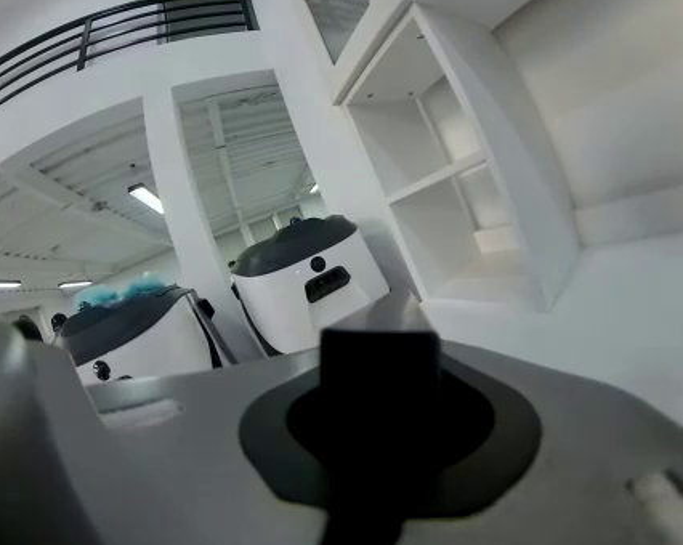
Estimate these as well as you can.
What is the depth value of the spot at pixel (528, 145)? 27.1 centimetres
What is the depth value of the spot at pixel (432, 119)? 52.6 centimetres
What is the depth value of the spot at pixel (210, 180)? 324.7 centimetres
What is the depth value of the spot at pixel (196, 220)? 137.3 centimetres
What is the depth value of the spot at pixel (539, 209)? 27.1 centimetres
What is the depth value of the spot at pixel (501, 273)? 42.9 centimetres
